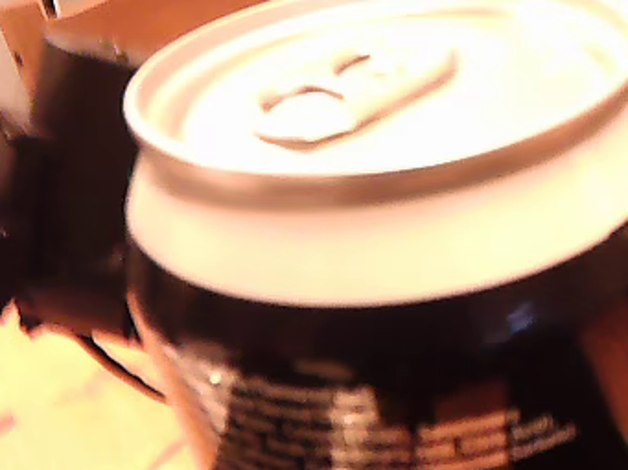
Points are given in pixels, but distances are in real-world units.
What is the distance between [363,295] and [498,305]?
12mm

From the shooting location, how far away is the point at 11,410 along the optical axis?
0.495 m

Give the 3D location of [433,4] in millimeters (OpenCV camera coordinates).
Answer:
(15, -28, 105)

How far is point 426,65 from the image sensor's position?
0.288ft

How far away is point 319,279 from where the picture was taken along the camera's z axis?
0.072 m

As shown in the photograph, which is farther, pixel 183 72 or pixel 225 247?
pixel 183 72

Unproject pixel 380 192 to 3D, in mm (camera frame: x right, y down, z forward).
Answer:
(6, -4, 72)

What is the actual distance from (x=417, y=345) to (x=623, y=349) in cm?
2.1

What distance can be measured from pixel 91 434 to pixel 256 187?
0.416m

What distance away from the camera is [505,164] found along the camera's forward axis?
0.234ft

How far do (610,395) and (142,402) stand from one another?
1.398ft

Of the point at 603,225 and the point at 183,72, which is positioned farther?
the point at 183,72

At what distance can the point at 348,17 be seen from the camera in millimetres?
107

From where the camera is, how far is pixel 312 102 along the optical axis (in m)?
0.087

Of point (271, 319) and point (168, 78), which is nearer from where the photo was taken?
point (271, 319)

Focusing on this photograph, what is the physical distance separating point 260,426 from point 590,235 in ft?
0.117

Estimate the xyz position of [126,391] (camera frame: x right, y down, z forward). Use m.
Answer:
(-0.106, 0.090, 0.491)

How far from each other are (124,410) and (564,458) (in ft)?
1.392

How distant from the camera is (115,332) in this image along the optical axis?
13.64 inches

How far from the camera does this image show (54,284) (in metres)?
0.335

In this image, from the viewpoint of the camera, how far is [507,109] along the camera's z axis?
0.078 metres
